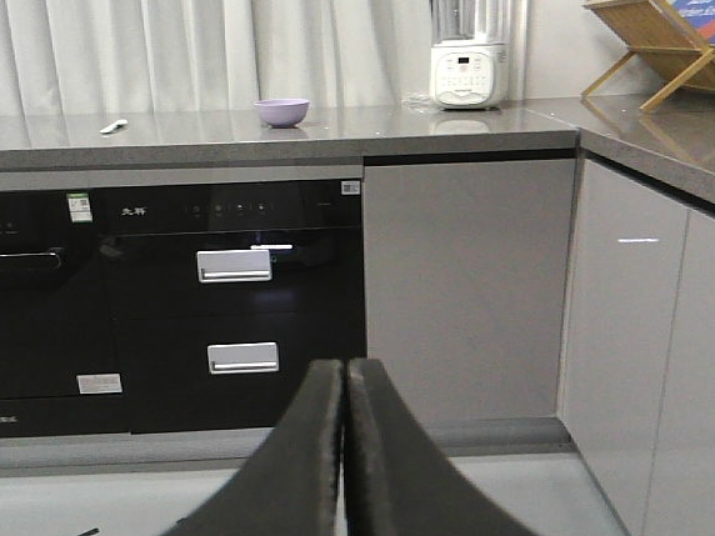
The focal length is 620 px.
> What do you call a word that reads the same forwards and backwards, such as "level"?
A word that reads the same in both directions is called a palindrome.
> i need the depth for the white blender at pixel 469,39
1.63 m
> which is deeper pixel 85,34 or the spot at pixel 114,125
Pixel 85,34
> How far from the wooden rack at pixel 666,45 is pixel 190,146?
1.20 m
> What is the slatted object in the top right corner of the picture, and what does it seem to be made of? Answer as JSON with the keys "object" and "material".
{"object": "rack", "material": "wood"}
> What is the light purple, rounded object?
It is a bowl.
> Can you tell how far the wooden rack at pixel 666,45 is from the camera?
1.57 m
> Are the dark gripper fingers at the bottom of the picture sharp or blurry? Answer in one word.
Blurry
